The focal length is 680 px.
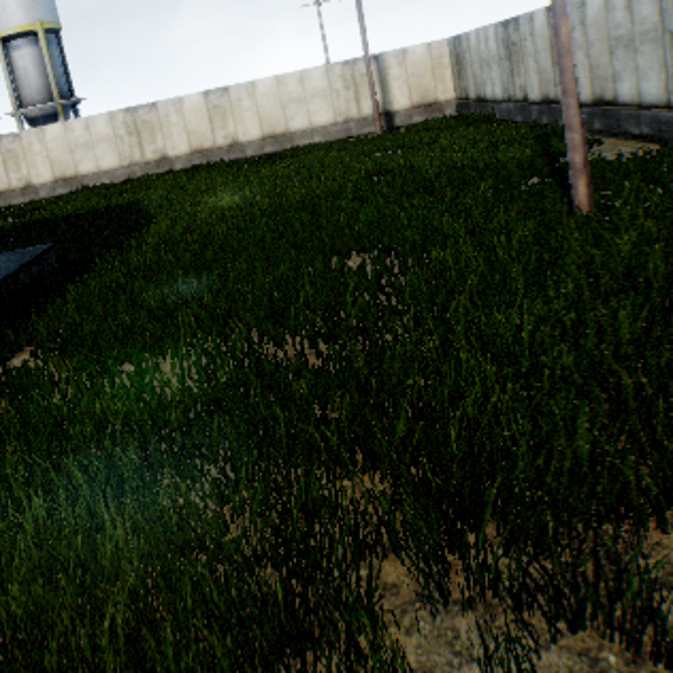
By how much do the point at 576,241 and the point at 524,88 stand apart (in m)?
17.4

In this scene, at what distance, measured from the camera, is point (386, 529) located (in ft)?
15.0

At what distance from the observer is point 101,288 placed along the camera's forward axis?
1129 cm

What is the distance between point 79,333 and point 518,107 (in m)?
20.5

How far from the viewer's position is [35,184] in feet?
106

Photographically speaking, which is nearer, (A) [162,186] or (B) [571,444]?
(B) [571,444]

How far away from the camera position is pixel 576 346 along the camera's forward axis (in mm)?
6484

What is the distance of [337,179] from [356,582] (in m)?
15.0

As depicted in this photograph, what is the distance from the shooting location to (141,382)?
7.34m

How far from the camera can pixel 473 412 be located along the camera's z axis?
5.76m

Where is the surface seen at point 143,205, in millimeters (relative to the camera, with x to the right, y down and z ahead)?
(-6174, -4190, 20742)

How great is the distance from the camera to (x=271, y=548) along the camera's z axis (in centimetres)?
464

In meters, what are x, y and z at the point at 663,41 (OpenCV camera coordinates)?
(6.97, -6.52, 15.62)

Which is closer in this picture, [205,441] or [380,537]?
[380,537]

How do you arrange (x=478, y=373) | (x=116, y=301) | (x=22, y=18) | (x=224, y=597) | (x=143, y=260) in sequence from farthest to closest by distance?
1. (x=22, y=18)
2. (x=143, y=260)
3. (x=116, y=301)
4. (x=478, y=373)
5. (x=224, y=597)

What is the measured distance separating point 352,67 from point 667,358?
2939 cm

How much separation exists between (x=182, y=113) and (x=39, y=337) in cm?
2561

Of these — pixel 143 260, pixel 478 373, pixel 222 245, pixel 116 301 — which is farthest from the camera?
pixel 222 245

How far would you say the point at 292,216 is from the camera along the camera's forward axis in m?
14.5

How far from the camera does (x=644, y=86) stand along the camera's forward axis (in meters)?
16.9

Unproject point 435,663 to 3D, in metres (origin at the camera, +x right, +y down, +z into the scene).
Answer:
(0.45, 1.62, 3.91)

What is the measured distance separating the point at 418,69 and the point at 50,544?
31.6 m
